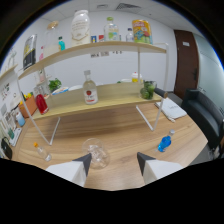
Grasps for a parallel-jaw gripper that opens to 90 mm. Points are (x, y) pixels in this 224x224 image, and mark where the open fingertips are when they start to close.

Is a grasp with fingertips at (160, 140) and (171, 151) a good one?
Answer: No

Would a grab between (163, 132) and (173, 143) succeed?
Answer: Yes

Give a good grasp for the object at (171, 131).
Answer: [[164, 134], [173, 140]]

